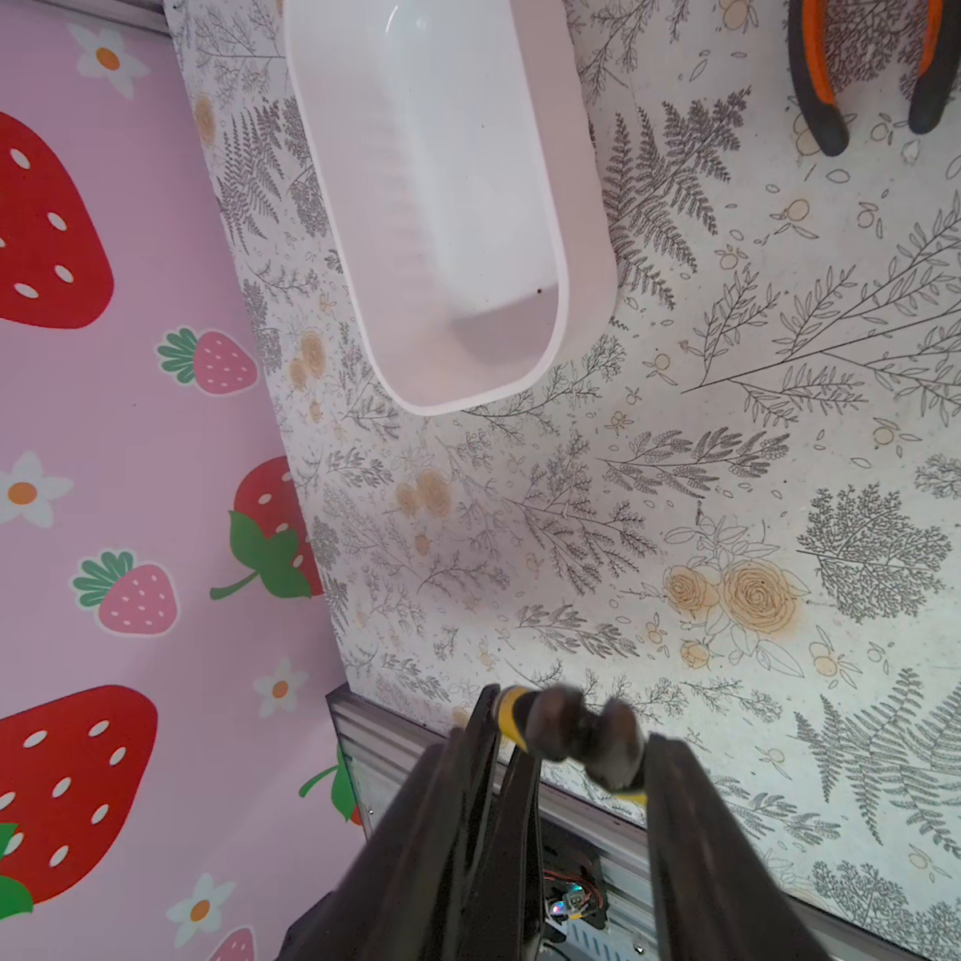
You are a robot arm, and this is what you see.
> If the two vertical halves of the frame changed places, would the orange-and-black pliers at <937, 45> be found to the right of the centre line?
no
> To find the orange-and-black pliers at <937, 45> in a copy of this photo rotated 180 degrees, should you look on the right or left?
left
